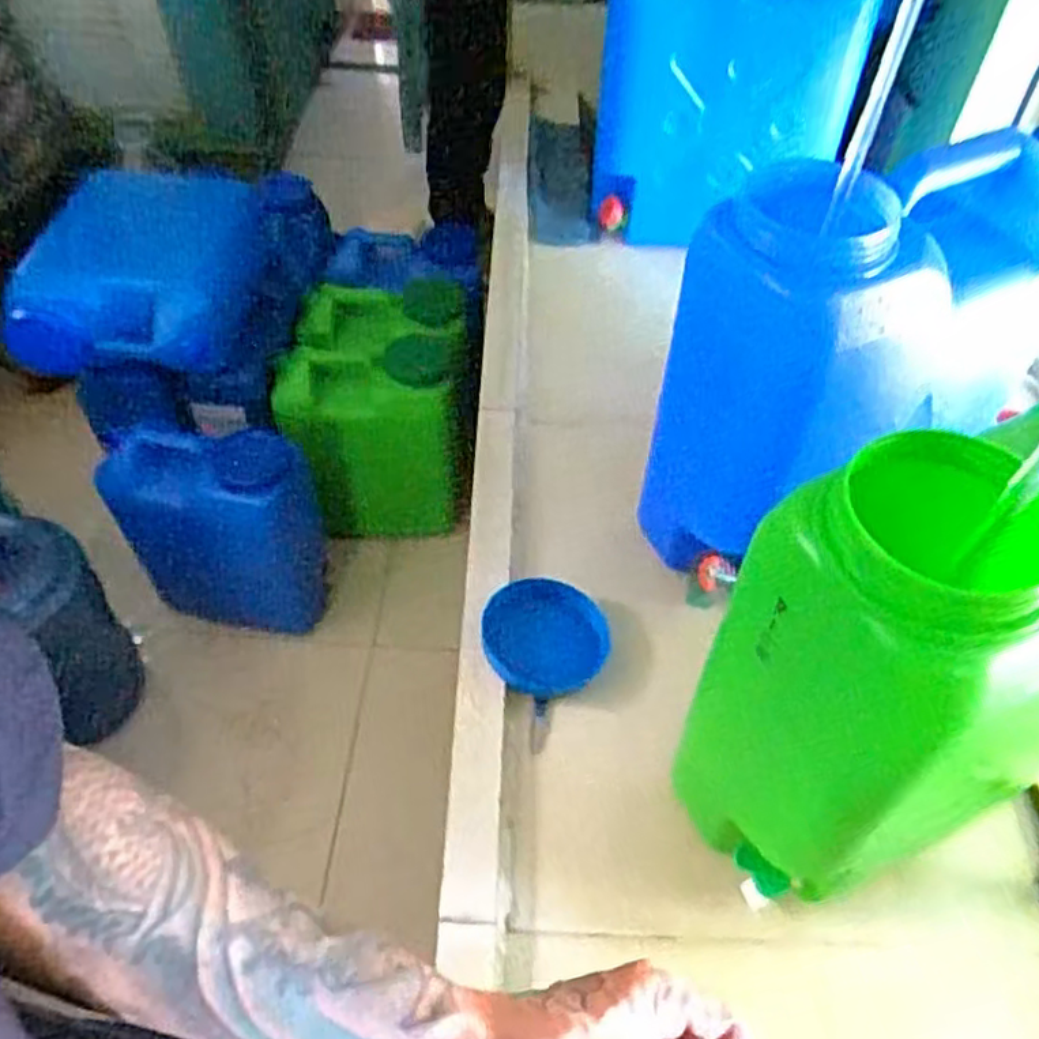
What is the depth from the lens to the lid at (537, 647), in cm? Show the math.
Edge pixels: (481, 640), (611, 640)
True size across the view ≈ 12.9 cm
Size in the image = 611 - 481 = 130 px
Focal length ≈ 860 px
Distance from the camera = focal length * true size / size in the image = 860 * 12.9 / 130 = 85.3 cm
